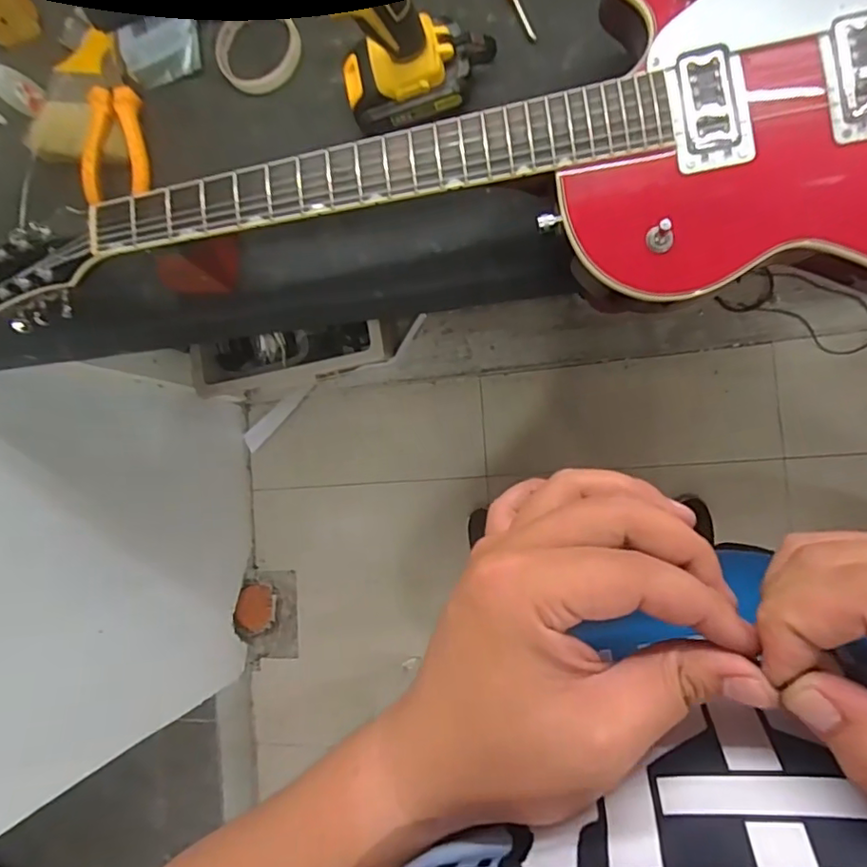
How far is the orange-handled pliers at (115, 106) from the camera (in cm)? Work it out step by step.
Edge pixels: (93, 29), (93, 206)
Actual size parallel to the image plane ~ 17.9 cm
Size in the image = 206 - 29 = 177 px
Focal length ~ 560 px
Distance from the camera = focal length * actual size / size in the image = 560 * 17.9 / 177 = 56.6 cm
